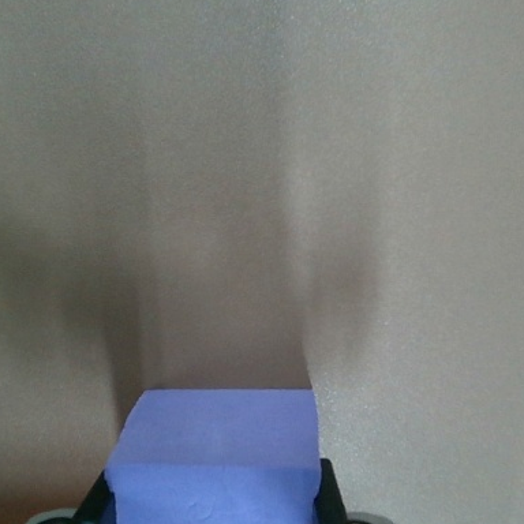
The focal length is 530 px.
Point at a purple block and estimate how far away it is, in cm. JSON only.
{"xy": [213, 472], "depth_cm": 12.9}
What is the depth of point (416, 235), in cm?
17.4
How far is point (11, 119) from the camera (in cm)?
16.7
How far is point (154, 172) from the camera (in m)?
0.17
